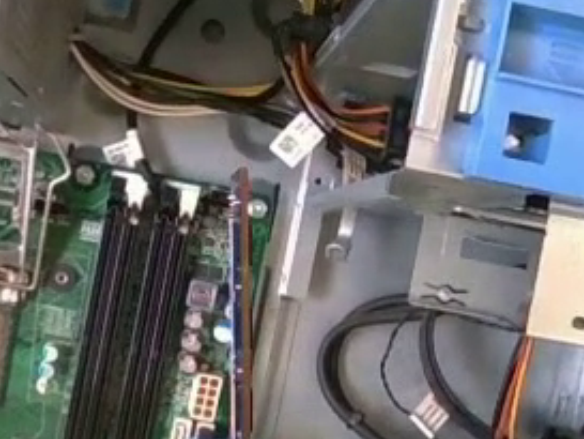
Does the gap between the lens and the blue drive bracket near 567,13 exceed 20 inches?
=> nope
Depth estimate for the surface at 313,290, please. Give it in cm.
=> It's roughly 37.0 centimeters from the lens.
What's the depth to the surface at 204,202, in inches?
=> It's about 13.6 inches away.
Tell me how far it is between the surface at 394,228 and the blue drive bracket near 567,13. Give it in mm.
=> Close to 173 millimeters.
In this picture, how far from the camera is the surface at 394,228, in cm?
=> It's roughly 37.4 centimeters from the lens.
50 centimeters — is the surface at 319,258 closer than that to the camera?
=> yep
